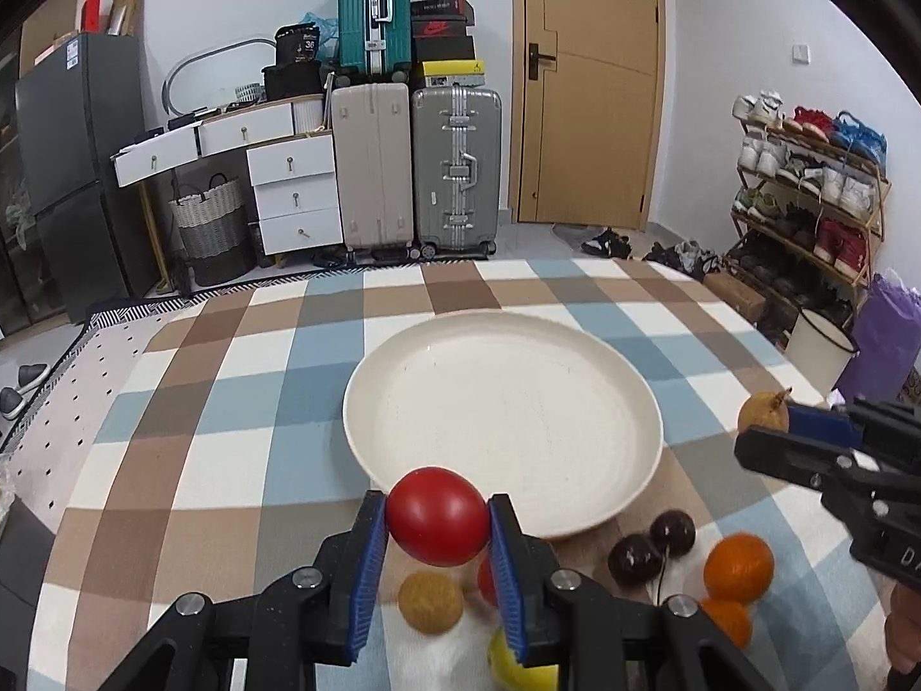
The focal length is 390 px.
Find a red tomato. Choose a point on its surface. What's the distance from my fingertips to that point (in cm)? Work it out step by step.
Where the fingertips would meet: pixel (436, 504), depth ≈ 13.1 cm
Red tomato: pixel (438, 519), depth ≈ 11.5 cm
Ahead = object depth - fingertip depth = 11.5 - 13.1 = -1.6 cm
Right of the fingertips ≈ 0.1 cm
Down from the fingertips ≈ 0.0 cm
Distance = √(ahead² + right² + down²) = √((-1.6)² + 0.1² + 0.0²) = 1.6 cm
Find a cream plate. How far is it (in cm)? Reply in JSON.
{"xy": [527, 406], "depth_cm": 31.8}
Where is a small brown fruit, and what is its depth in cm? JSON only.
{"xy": [427, 597], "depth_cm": 17.4}
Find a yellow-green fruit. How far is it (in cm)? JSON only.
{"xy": [534, 686], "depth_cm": 13.0}
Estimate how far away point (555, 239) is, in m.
2.225
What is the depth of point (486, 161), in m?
1.614
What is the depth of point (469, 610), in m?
0.195
